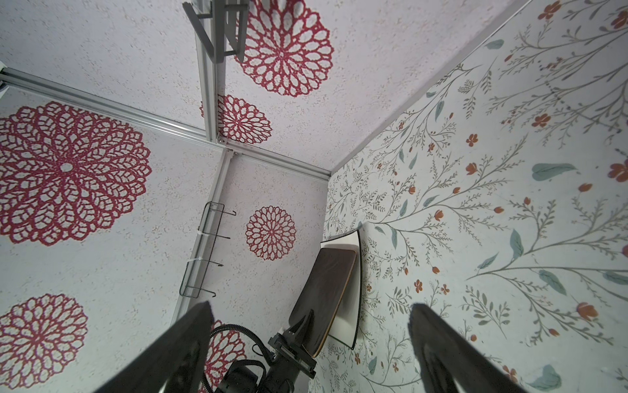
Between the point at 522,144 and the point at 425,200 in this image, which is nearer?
the point at 522,144

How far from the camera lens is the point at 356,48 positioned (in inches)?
16.37

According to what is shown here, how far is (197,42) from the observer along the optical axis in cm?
40.6

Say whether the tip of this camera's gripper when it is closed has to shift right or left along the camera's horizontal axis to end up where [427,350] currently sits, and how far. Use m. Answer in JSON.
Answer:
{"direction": "right", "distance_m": 0.044}

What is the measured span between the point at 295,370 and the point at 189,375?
1.431 feet

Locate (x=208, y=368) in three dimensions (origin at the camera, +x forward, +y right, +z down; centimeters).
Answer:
(57.9, -27.4, 43.7)

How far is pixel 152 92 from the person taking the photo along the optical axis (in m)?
0.59

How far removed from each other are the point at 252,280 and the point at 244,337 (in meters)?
0.14

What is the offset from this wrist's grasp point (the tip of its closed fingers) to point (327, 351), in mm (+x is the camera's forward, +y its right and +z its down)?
(437, 40, 312)

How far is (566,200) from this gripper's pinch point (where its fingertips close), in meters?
0.27

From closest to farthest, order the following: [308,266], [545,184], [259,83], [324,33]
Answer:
[545,184] → [324,33] → [259,83] → [308,266]

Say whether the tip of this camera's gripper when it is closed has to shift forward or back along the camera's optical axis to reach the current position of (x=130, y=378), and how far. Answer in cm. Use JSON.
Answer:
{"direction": "back", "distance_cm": 3.7}

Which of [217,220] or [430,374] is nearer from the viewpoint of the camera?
[430,374]

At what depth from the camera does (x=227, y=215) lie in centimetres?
70.1

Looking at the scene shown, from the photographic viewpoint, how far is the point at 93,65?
1.740 feet

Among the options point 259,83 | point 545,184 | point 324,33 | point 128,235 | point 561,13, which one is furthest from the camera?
point 128,235

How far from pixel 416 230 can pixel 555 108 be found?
21.2cm

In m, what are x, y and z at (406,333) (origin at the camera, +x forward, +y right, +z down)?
(0.335, 0.145, 0.202)

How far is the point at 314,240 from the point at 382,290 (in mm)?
396

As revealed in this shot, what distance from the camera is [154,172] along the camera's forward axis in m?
0.66

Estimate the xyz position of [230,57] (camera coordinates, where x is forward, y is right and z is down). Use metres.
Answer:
(0.465, -0.172, -0.266)

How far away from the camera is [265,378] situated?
16.44 inches

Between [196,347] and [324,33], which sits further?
[324,33]

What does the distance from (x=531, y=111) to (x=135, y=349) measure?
857 millimetres

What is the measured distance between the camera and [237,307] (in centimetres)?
63.9

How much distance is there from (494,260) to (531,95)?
182 millimetres

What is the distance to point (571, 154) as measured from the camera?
20.8 cm
